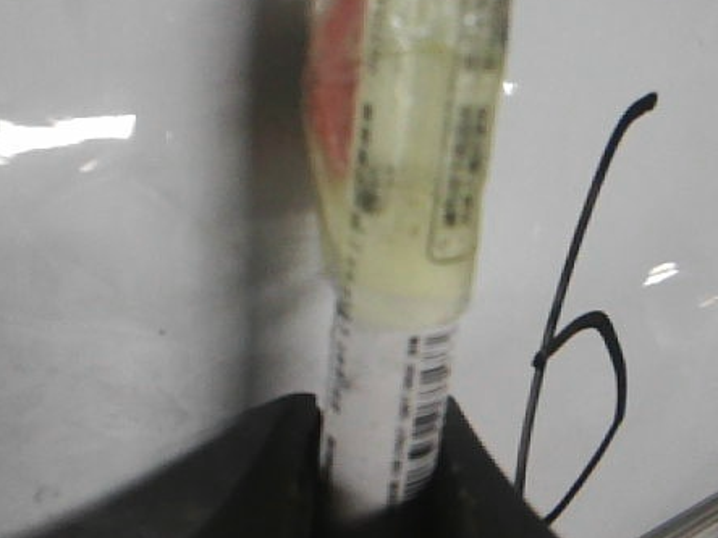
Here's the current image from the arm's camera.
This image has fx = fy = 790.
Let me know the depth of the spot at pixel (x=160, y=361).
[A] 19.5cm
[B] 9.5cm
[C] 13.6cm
C
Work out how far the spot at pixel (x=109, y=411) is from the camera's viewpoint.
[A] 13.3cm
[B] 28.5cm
A
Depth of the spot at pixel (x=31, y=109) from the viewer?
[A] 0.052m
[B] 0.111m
B
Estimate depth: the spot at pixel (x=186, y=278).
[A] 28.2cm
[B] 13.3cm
B
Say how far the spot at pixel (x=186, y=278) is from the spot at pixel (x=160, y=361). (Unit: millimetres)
15mm
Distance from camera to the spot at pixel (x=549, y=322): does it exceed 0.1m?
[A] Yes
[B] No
A
